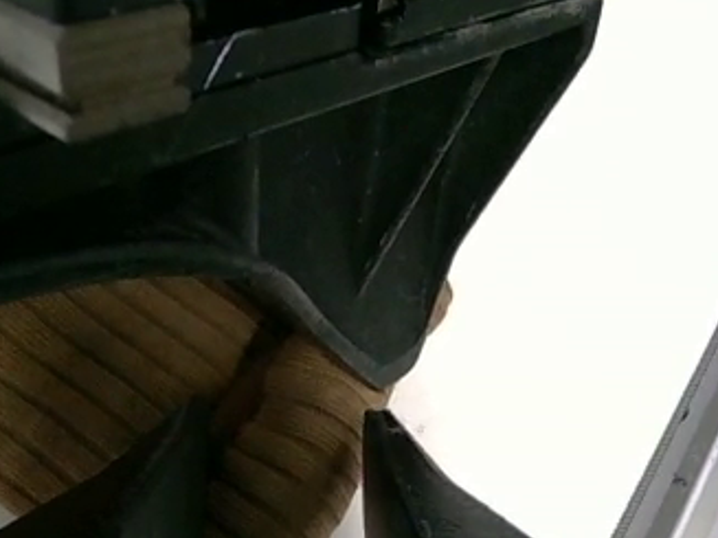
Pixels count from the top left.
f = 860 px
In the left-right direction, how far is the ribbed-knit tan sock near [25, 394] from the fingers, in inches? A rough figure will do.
About 2 in left.
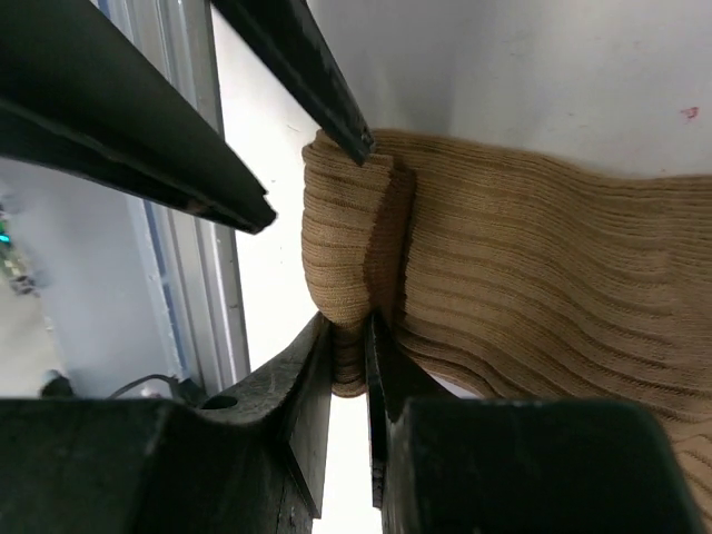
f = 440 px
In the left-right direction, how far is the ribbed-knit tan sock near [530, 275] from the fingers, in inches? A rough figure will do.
About 2 in right.
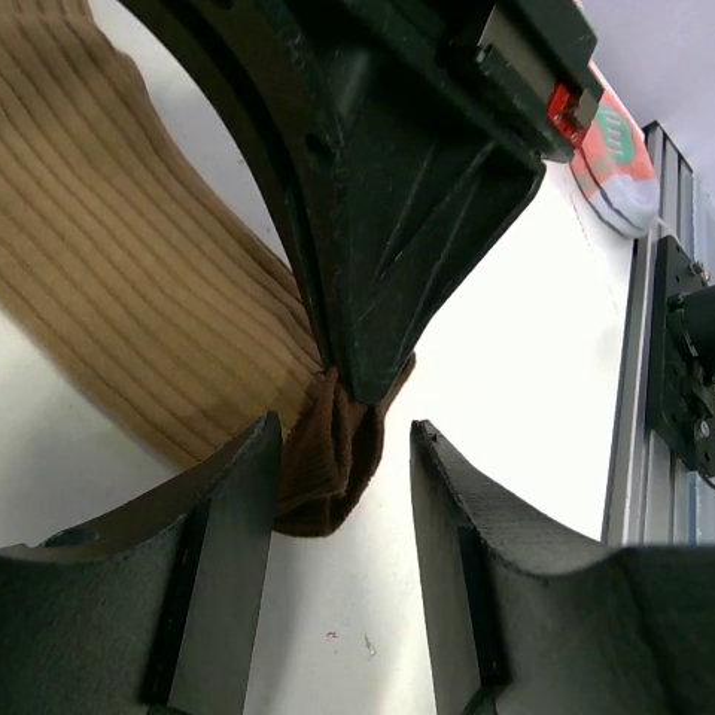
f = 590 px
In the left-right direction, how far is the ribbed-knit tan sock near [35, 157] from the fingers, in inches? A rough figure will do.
About 3 in left.
